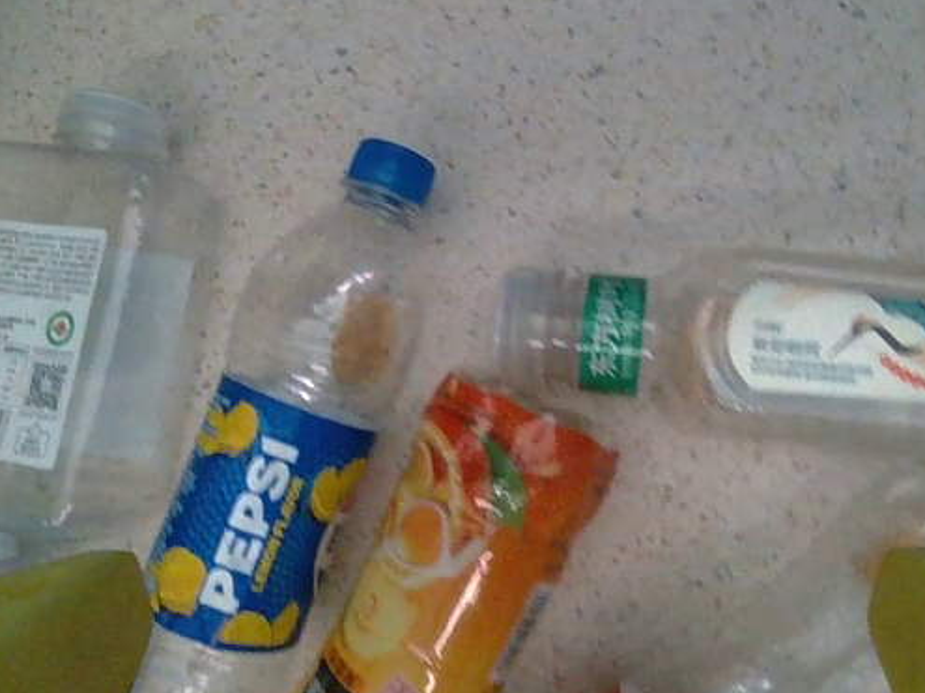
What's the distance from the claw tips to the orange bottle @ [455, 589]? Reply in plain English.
From the fingertips, the distance to the orange bottle @ [455, 589] comes to 12.4cm.
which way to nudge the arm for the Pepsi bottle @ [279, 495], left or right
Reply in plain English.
Relative to my fingers, the Pepsi bottle @ [279, 495] is on my left.
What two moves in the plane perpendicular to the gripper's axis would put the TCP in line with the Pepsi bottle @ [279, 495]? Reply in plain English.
The sideways and vertical offset from the gripper's axis to the Pepsi bottle @ [279, 495] is 6.9cm left and 7.7cm down.
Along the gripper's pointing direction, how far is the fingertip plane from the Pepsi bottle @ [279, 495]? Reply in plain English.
The Pepsi bottle @ [279, 495] lies ahead of the gripper tips, along the gripper axis, by 10.9cm.
